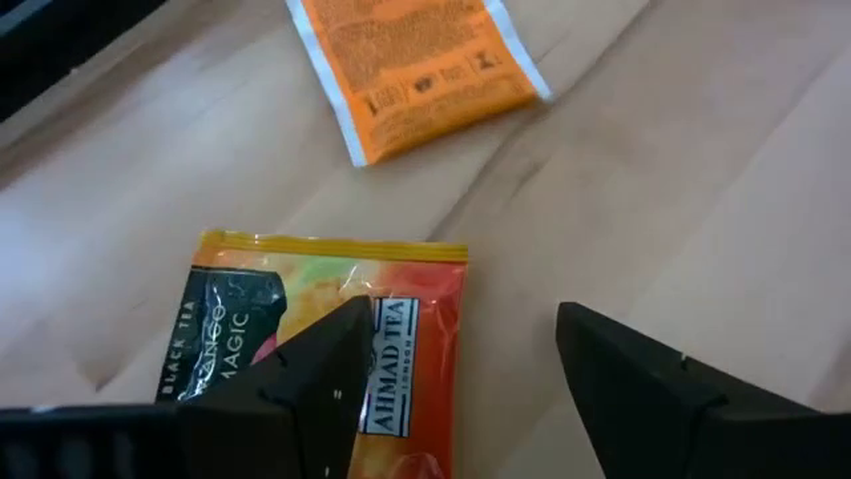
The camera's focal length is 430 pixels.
If crop_x is updated from the dark label at column 243, row 314's center x to the bright orange sachet at column 419, row 67's center x, does the crop move toward the right or left?
A. right
B. left
A
If the wrist rolled 180 degrees so the camera is upside down, would the bright orange sachet at column 419, row 67 show up to the left or right of the dark label at column 243, row 314?
A. left
B. right
A
